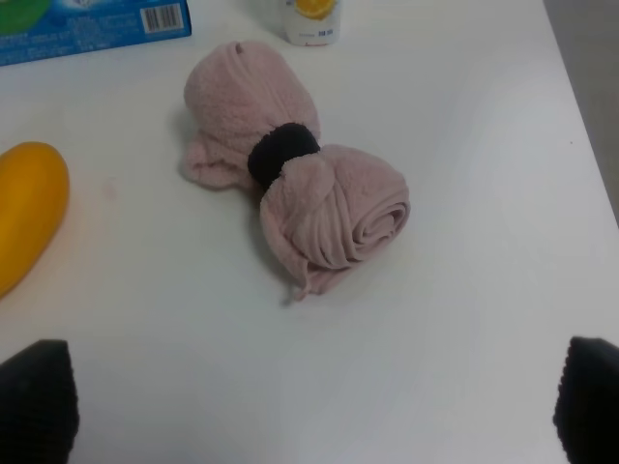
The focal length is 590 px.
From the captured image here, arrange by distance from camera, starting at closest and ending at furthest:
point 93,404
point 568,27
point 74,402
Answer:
point 74,402, point 93,404, point 568,27

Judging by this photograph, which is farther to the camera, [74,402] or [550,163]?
[550,163]

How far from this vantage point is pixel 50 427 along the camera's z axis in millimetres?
105

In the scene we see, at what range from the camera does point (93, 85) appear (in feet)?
1.698

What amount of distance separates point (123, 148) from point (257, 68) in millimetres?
139

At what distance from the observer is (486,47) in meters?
0.570

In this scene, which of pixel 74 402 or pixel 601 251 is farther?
pixel 601 251

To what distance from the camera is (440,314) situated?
40.5 cm

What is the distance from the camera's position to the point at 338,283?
412 mm

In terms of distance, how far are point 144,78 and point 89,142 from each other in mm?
84

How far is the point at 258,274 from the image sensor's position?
16.44 inches

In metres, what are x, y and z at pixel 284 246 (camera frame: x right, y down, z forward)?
(-0.018, 0.009, 0.391)

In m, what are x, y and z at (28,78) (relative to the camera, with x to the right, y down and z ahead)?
(-0.247, -0.134, 0.519)

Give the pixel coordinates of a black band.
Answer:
(281, 154)

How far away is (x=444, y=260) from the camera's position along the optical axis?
430 millimetres

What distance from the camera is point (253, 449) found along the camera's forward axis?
351 mm

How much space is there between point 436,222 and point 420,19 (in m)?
0.250

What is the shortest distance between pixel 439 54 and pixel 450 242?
21.6 centimetres
